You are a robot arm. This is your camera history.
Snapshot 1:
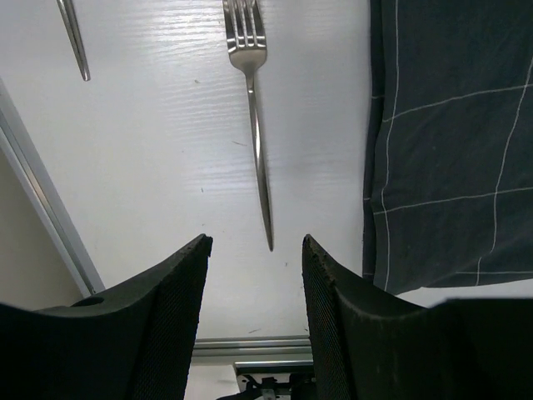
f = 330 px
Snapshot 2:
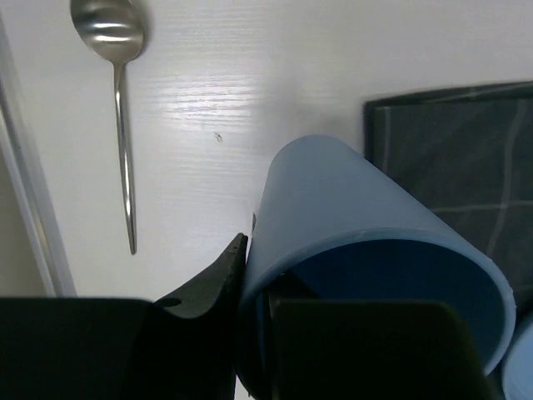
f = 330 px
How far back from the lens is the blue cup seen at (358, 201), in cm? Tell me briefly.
Looks like 9.9 centimeters.

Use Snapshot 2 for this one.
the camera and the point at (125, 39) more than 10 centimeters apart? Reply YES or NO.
YES

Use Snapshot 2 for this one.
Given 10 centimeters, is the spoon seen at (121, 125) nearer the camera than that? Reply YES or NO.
NO

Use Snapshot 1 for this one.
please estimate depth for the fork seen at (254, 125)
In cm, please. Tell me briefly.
Estimated at 25.5 centimeters.

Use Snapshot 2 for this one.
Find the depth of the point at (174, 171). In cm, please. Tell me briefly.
About 27.3 centimeters from the camera.

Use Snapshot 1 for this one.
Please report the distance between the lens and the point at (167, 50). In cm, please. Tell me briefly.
I'd estimate 23.2 centimeters.

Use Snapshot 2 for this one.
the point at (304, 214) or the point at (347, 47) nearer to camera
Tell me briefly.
The point at (304, 214) is the nearer one.

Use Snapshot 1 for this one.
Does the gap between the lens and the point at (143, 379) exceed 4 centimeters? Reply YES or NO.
YES

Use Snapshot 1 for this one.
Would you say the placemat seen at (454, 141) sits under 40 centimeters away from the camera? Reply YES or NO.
YES

